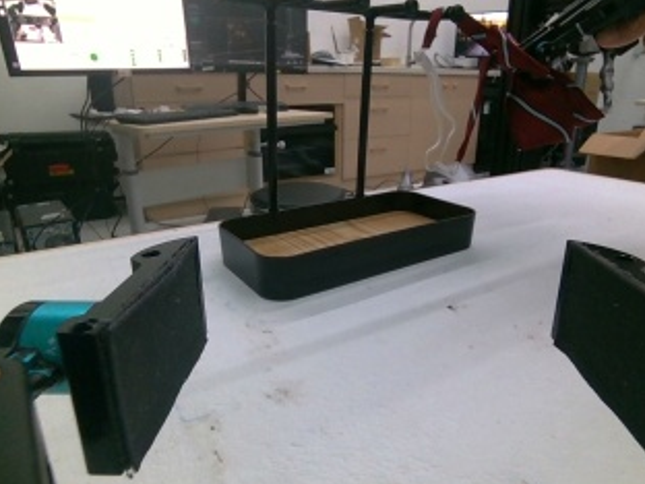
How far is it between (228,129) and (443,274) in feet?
4.298

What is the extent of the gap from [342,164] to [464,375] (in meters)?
2.877

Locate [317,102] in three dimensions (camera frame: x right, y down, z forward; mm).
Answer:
(-29, -875, 2816)

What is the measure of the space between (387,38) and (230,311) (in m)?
3.461

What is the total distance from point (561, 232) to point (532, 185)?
0.207m

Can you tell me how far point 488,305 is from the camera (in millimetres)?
282

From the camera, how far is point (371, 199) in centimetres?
42.6

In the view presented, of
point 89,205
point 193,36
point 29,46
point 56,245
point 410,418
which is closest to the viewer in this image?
point 410,418

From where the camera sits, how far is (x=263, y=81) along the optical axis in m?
2.148

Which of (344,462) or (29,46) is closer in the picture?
(344,462)

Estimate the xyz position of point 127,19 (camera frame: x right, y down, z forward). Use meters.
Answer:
(-0.658, -0.751, 1.526)

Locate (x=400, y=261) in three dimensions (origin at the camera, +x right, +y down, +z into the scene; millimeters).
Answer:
(58, 15, 333)

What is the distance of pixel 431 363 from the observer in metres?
0.227

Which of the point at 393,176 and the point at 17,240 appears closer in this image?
the point at 17,240

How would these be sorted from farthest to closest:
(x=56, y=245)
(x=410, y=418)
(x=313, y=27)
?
(x=313, y=27) → (x=56, y=245) → (x=410, y=418)

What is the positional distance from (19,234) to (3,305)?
1.404 m

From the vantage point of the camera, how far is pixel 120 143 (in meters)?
1.696

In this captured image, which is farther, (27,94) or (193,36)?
(27,94)

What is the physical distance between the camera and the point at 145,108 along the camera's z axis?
7.675ft

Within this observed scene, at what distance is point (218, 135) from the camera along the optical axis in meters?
2.260

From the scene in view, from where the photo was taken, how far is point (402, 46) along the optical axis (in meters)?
3.394

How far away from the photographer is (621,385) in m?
0.076

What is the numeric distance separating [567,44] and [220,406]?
38.3 cm
